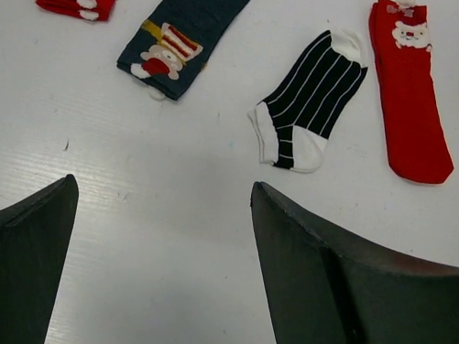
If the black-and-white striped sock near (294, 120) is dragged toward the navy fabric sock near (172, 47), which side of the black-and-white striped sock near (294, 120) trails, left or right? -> right
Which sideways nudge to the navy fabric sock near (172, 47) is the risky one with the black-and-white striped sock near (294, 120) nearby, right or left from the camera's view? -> right
